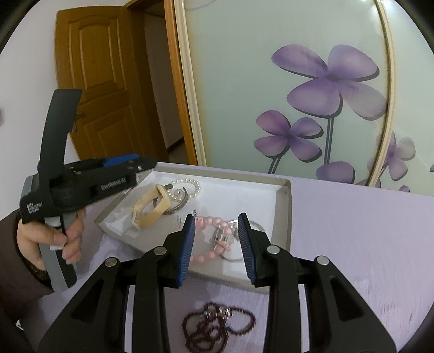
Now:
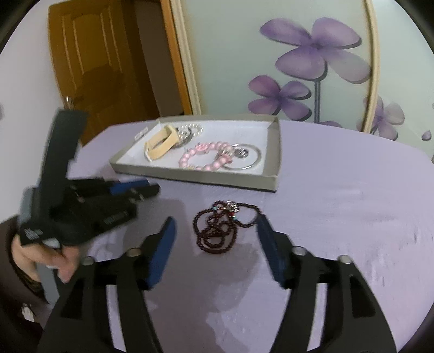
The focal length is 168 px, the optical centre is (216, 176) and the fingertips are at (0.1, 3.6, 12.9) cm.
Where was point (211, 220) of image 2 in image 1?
[201, 325]
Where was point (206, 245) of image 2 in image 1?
[195, 348]
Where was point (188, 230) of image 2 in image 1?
[177, 331]
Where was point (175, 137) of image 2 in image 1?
[167, 203]
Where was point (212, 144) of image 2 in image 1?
[209, 218]
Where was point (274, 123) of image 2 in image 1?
[284, 187]
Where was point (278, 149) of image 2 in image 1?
[287, 224]
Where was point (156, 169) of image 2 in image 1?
[144, 242]
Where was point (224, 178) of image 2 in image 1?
[219, 272]
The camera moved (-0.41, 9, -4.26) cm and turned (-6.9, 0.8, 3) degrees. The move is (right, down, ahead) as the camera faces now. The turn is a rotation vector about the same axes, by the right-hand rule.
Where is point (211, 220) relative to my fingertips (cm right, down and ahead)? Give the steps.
In image 1: (201, 325)
Lens distortion: too large to triangulate
Depth ≈ 18.5 cm
Right of the camera ≈ -0.6 cm
Down from the camera ≈ 5.0 cm
Offset = (right, down, depth) - fingertips = (-0.6, 5.0, 18.5) - (0.1, 3.6, 12.9) = (-0.7, 1.4, 5.6) cm
Between the fingers? no
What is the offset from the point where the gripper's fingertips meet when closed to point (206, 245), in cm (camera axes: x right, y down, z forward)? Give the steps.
In image 1: (195, 348)
Lens distortion: too large to triangulate
Depth ≈ 16.2 cm
Right of the camera ≈ -1.1 cm
Down from the camera ≈ 7.1 cm
Offset = (right, down, depth) - fingertips = (-1.1, 7.1, 16.2) - (0.1, 3.6, 12.9) = (-1.2, 3.5, 3.3) cm
Between the fingers? no
